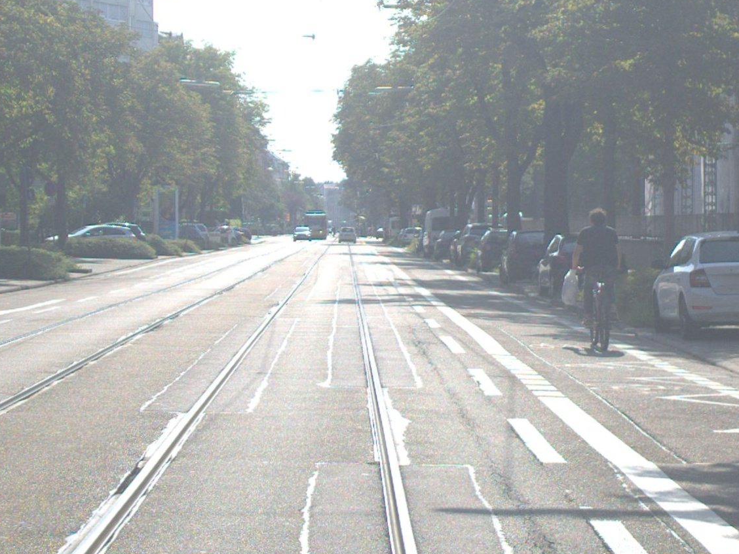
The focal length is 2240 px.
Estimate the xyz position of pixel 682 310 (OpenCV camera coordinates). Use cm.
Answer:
(456, 47, 3267)

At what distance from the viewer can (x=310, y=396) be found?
764 inches

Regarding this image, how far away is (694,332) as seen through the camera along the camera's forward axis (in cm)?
3217

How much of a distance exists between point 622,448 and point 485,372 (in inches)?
277

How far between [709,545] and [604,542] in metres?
0.51

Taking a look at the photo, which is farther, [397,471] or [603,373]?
[603,373]

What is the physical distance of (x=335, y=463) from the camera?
14.1m

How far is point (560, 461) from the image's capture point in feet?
45.5

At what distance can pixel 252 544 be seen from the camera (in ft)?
34.6

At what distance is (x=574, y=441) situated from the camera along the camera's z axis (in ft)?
51.5

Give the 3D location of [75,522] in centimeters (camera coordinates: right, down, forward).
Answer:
(-150, 124, 1143)

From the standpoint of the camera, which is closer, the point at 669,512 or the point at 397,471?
the point at 669,512

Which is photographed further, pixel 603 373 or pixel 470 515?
pixel 603 373

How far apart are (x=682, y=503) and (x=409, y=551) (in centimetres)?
237

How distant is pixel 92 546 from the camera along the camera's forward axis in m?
10.6

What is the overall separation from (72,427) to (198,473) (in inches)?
121

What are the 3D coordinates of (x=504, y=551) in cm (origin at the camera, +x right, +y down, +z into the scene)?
(63, 128, 1059)

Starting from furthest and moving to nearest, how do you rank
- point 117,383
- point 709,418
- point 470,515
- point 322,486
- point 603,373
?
point 603,373 → point 117,383 → point 709,418 → point 322,486 → point 470,515

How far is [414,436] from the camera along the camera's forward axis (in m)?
16.2

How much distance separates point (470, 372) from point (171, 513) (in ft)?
35.2

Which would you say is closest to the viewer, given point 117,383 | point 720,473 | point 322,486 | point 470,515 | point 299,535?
point 299,535

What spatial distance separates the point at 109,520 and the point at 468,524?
185 centimetres

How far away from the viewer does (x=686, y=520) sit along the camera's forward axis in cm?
1163
